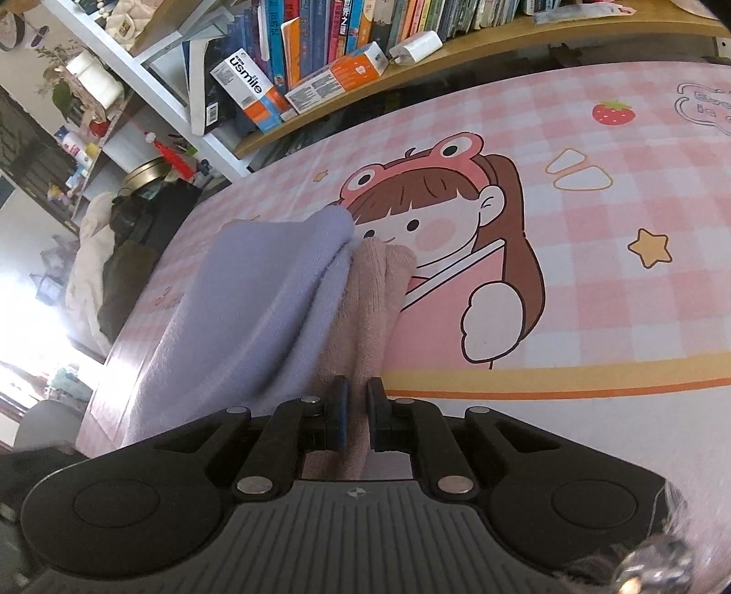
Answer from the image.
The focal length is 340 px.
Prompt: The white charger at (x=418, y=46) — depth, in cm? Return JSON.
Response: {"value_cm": 30.4}

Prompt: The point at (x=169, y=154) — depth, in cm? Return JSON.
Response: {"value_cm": 57.3}

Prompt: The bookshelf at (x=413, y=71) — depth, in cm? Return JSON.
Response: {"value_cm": 32.5}

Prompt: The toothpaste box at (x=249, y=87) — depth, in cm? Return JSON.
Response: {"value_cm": 41.4}

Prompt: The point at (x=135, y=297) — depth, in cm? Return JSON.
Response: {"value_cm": 55.9}

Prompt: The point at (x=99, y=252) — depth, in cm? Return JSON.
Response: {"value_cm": 62.7}

